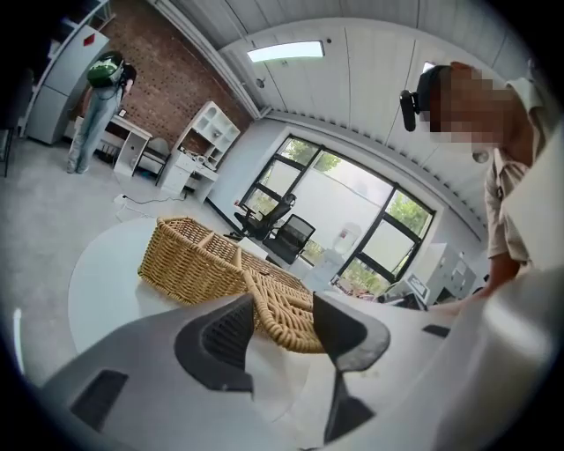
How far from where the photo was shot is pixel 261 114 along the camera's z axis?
2632 millimetres

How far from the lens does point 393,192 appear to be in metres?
1.99

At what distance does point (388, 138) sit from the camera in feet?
5.32

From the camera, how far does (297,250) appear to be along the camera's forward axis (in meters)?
1.97

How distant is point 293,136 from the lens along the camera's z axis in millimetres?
2830

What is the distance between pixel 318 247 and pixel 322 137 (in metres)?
2.17

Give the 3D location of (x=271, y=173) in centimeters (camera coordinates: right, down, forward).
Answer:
(-27.8, -122.7, 294.1)

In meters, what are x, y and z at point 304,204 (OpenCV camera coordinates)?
(0.408, -0.443, 2.605)

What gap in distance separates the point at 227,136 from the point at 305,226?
8.701 ft

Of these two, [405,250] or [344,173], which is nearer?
[405,250]

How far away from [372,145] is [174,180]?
350.9 centimetres

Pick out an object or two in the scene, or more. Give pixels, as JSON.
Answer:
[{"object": "wicker lid", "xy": [286, 321]}, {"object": "wicker box", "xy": [190, 260]}]

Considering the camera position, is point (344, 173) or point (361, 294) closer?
point (361, 294)

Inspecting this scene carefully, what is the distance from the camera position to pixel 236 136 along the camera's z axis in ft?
8.90

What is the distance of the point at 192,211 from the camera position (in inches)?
78.34

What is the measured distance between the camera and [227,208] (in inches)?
108.78

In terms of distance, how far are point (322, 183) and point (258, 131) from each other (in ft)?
6.73

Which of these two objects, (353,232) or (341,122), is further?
(341,122)
